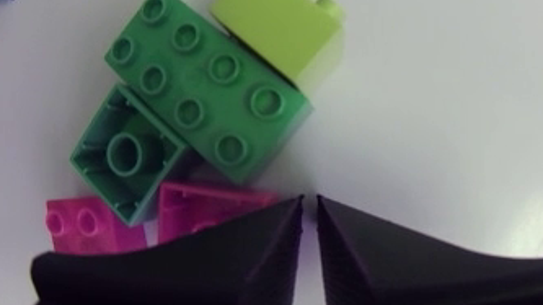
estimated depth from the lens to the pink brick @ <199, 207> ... 11 centimeters
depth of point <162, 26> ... 11 centimeters
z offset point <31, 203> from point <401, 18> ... 3 centimeters
